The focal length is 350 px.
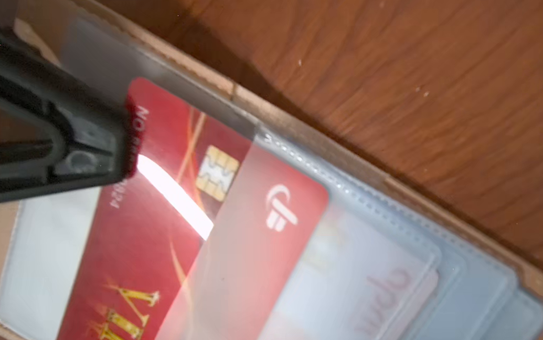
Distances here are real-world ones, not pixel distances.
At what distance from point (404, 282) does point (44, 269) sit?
0.112 m

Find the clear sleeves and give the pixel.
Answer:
(476, 301)

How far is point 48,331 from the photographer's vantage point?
0.125 metres

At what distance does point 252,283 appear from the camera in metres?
0.093

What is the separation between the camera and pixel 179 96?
98 mm

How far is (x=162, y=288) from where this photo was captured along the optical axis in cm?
10.2

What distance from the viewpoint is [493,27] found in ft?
0.246

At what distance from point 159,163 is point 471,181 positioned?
0.078 m

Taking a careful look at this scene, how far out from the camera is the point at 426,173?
0.268ft

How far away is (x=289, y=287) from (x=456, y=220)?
4.4cm

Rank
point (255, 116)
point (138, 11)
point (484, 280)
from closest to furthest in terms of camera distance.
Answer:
1. point (484, 280)
2. point (255, 116)
3. point (138, 11)

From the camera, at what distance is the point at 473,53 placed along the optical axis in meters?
0.077

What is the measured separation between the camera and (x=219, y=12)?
4.09 inches

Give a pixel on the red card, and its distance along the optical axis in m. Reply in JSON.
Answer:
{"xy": [140, 262], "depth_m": 0.104}

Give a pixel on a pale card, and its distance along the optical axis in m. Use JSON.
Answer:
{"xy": [378, 290], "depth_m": 0.081}

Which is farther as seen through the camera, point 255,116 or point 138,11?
point 138,11

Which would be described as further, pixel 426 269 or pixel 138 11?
pixel 138 11

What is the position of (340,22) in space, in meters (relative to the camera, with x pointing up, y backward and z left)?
(0.033, -0.090, -0.017)

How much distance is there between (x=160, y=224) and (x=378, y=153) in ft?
0.199

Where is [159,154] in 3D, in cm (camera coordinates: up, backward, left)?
(0.3, -9.8, 2.8)
